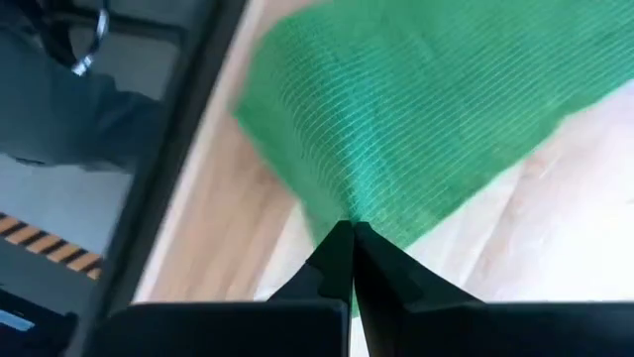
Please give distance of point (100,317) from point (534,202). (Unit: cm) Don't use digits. twenty-one centimetres
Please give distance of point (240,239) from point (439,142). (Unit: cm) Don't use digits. ten centimetres
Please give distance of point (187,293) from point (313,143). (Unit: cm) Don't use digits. nine centimetres
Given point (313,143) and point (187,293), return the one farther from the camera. point (187,293)
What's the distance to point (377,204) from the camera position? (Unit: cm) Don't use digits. thirteen centimetres
